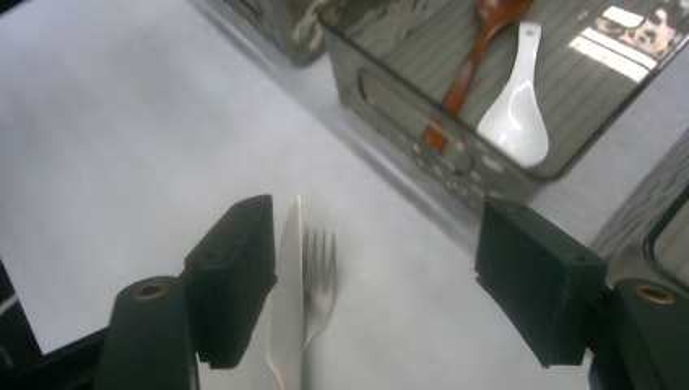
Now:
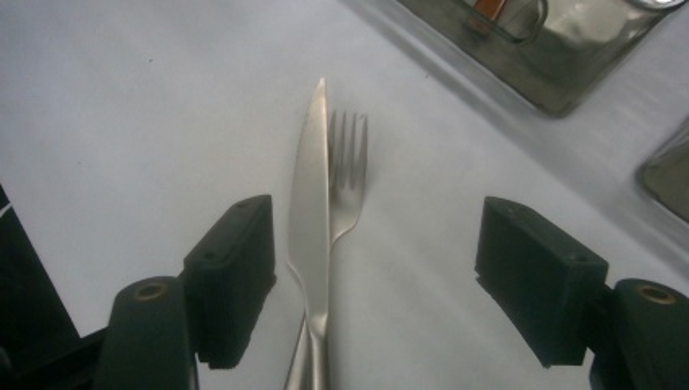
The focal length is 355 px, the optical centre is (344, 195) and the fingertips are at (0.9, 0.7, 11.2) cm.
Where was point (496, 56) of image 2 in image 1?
[443, 177]
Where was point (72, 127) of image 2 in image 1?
[77, 226]
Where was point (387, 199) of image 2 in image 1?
[357, 301]
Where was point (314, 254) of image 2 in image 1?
[289, 356]
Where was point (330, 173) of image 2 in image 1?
[305, 277]
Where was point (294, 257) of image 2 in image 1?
[272, 360]
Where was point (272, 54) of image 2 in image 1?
[257, 165]
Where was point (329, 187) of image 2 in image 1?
[303, 290]
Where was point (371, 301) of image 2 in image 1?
out of view
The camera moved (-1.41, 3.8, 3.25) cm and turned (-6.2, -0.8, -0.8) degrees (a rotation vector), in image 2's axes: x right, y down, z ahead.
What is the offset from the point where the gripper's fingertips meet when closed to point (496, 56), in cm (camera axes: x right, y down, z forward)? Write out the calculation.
Same point in image 1: (443, 177)
Lens distortion: small
With the camera's turn undone = (443, 177) rotated by (6.2, 0.8, 0.8) degrees = (450, 139)
Disparity in y = 139 - 56 = 83 px
Pixels from centre = 139 - 195 = -56 px
Depth = (focal length · move down - pixels from centre · move ahead) / disparity = (355 · 3.8 - (-56) · 3.25) / 83 = (1349 - (-182)) / 83 = 1531 / 83 = 18.4 cm
Right of the camera ≈ 8.0 cm
Down from the camera ≈ -7.3 cm
Offset = (right, down, depth) - fingertips = (8.0, -7.3, 18.4) - (0.9, 0.7, 11.2) = (7.1, -8.0, 7.2) cm
If I closed now, would that point be between the fingertips? no
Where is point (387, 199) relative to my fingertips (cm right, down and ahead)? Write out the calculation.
Same point in image 1: (357, 301)
Lens distortion: small
With the camera's turn undone = (357, 301) rotated by (6.2, 0.8, 0.8) degrees = (360, 261)
Disparity in y = 261 - 199 = 62 px
Pixels from centre = 261 - 195 = 66 px
Depth = (focal length · move down - pixels from centre · move ahead) / disparity = (355 · 3.8 - 66 · 3.25) / 62 = (1349 - 214.5) / 62 = 1134.5 / 62 = 18.3 cm
Right of the camera = (x - centre x) · depth / focal length = (387 - 344) · 18.3 / 355 = 2.2 cm
Down from the camera = (y - centre y) · depth / focal length = (199 - 195) · 18.3 / 355 = 0.2 cm
Offset = (right, down, depth) - fingertips = (2.2, 0.2, 18.3) - (0.9, 0.7, 11.2) = (1.3, -0.5, 7.1) cm
If I closed now, would that point be between the fingertips? no
